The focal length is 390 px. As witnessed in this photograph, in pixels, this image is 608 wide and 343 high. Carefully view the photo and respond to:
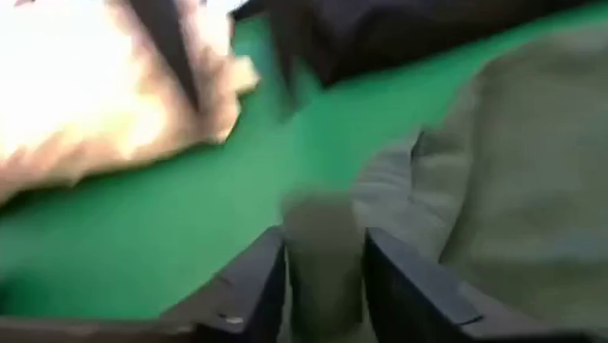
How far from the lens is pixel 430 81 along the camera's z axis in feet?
1.10

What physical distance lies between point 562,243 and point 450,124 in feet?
0.37

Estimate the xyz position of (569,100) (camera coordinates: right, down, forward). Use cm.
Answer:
(18.6, -4.9, 28.5)

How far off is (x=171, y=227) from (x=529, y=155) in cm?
26.3

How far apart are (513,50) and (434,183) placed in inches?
6.03

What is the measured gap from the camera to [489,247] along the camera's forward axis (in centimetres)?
22.6

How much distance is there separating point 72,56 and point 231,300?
359mm

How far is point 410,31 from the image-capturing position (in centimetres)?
33.4

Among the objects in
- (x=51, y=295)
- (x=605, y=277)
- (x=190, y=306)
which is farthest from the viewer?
(x=51, y=295)

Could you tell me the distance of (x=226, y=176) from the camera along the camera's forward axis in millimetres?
322

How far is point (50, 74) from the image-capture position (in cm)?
32.5

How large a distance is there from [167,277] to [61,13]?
28.8cm

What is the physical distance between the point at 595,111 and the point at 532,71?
5.7cm

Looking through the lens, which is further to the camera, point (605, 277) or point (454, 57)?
point (454, 57)

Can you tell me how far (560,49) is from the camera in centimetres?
31.1

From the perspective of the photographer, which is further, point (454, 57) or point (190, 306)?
point (454, 57)

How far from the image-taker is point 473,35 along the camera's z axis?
343mm

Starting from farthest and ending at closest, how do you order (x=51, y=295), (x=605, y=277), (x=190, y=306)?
(x=51, y=295), (x=605, y=277), (x=190, y=306)

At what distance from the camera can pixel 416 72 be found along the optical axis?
346mm

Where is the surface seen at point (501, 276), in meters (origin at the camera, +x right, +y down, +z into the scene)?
(0.106, 0.057, 0.215)

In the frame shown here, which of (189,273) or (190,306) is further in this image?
(189,273)

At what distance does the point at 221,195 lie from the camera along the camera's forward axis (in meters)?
0.31

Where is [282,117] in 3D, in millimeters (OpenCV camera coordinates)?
(-20, -48, 350)
